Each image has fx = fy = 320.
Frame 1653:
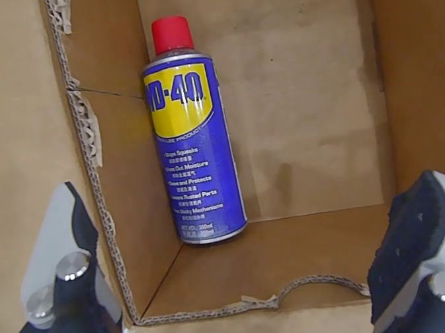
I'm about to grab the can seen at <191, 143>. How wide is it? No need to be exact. 0.06 m
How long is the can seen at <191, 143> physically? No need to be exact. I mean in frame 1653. 0.19 m
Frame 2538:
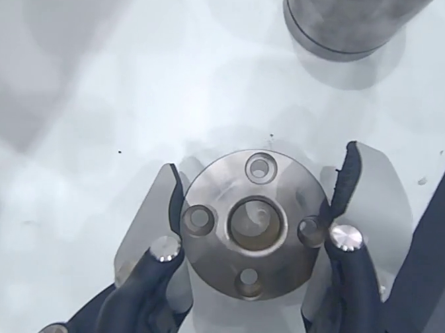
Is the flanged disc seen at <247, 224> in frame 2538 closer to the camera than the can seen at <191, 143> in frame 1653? Yes
